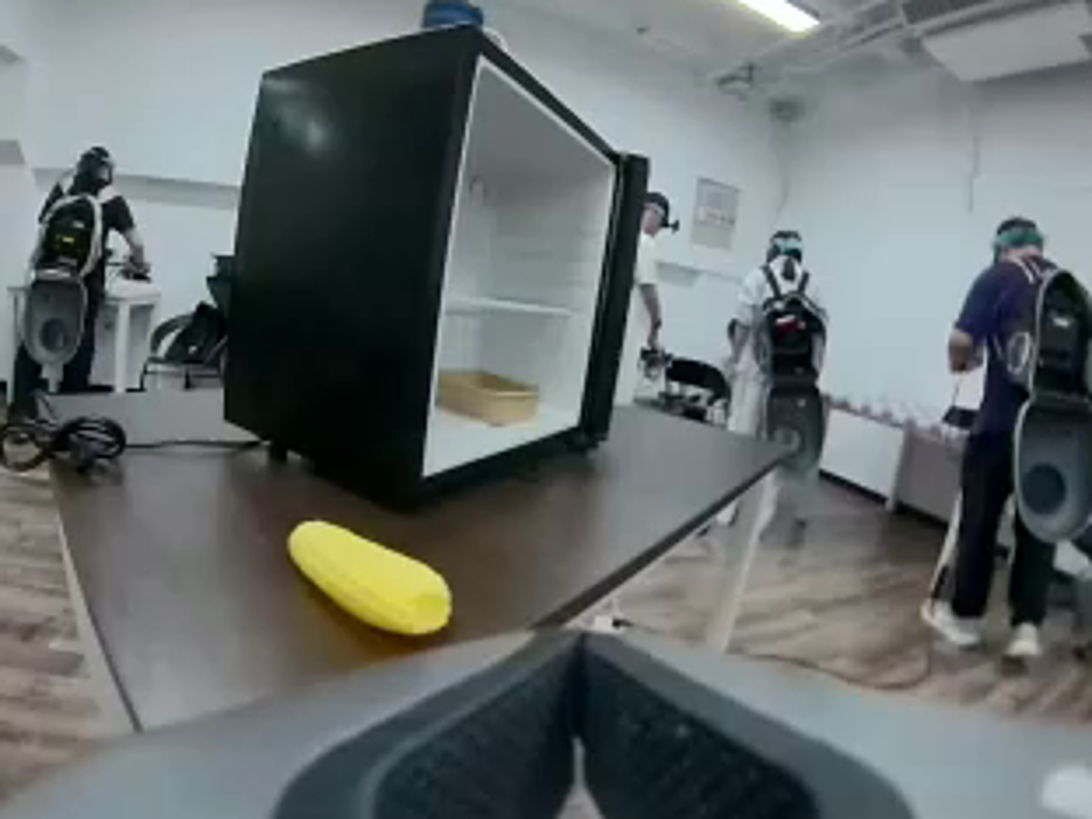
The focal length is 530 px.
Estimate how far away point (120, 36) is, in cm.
251.5
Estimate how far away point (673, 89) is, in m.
4.171
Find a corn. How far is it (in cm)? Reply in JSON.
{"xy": [386, 589], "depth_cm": 33.9}
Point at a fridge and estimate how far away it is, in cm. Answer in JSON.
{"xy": [432, 236], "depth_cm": 48.8}
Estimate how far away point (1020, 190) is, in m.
2.851
